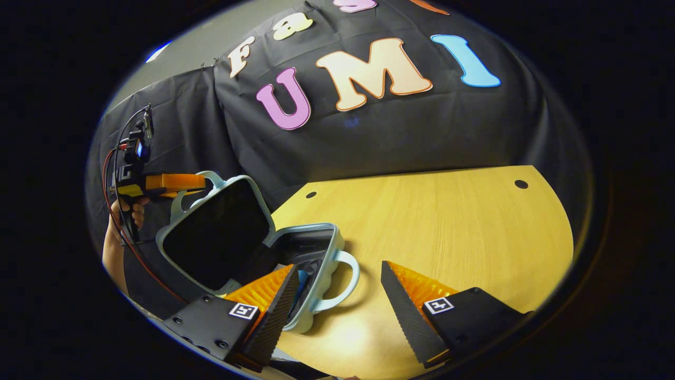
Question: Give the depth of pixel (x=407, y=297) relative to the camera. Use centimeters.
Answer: 8.1 cm

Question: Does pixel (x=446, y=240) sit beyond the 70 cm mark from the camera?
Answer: no

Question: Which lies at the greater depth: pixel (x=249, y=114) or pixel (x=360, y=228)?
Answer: pixel (x=249, y=114)

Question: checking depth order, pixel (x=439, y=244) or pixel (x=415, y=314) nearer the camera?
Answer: pixel (x=415, y=314)

